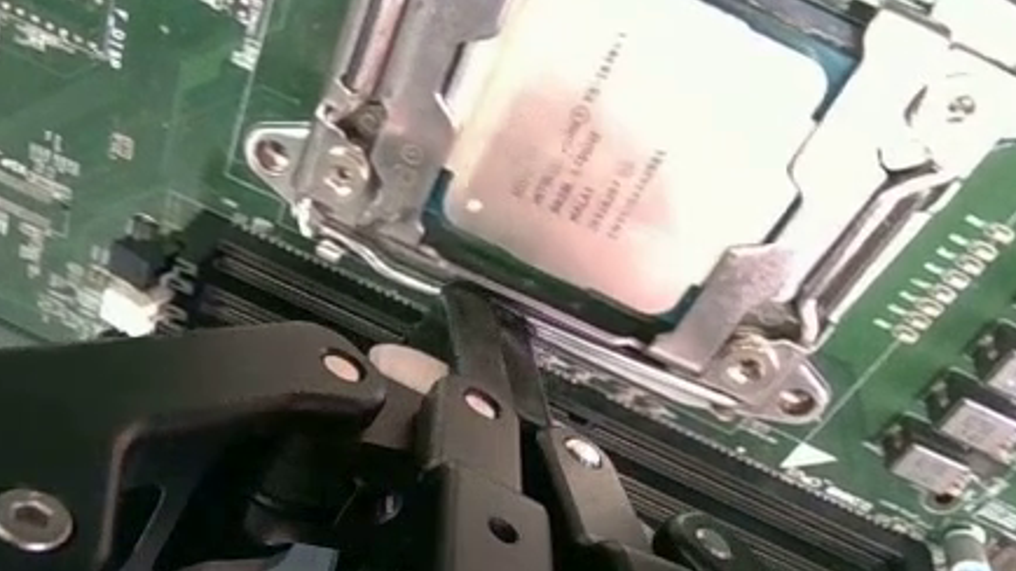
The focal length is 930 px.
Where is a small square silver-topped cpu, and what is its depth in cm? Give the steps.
Pixel: (637, 125)
Opposite edges: (481, 69), (783, 214)
Size in pixels = √((783 − 481)² + (214 − 69)²) = 335 px
Physical size ≈ 4.6 cm
Depth = focal length × physical size / size in pixels = 930 × 4.6 / 335 = 12.8 cm
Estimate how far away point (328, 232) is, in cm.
15.1
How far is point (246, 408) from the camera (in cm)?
9.6
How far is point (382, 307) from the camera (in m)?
0.162
